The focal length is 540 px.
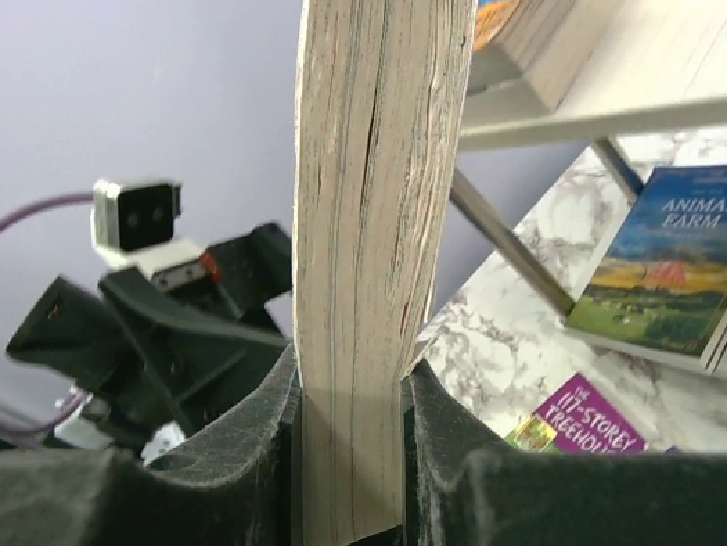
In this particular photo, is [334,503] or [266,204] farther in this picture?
[266,204]

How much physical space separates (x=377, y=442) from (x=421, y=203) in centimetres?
5.5

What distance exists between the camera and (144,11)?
25.48 inches

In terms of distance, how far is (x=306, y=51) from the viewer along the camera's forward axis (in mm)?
105

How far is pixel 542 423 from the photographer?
0.286 feet

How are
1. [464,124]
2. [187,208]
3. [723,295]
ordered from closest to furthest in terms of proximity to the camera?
[464,124], [723,295], [187,208]

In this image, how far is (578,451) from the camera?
0.074m

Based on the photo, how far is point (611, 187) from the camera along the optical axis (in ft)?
2.427

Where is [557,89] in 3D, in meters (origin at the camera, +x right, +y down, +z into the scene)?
(0.105, -0.100, 0.291)

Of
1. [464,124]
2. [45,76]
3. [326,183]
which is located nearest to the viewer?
[326,183]

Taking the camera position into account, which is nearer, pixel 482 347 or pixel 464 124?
pixel 464 124

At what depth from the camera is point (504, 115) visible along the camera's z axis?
1.044 ft

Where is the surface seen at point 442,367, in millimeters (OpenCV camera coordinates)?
(113, 136, 770)

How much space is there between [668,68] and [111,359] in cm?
35.9

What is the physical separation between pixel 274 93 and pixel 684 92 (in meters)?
0.574

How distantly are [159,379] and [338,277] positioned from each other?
0.192 metres

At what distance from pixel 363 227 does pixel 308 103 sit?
2.7 cm

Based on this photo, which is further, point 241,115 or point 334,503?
point 241,115

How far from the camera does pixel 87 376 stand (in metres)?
0.357

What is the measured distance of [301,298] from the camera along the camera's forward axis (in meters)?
0.117

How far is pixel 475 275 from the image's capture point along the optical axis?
845 mm

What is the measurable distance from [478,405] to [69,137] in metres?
0.695

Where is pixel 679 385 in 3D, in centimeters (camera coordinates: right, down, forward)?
(30.5, 10.9, 50.7)
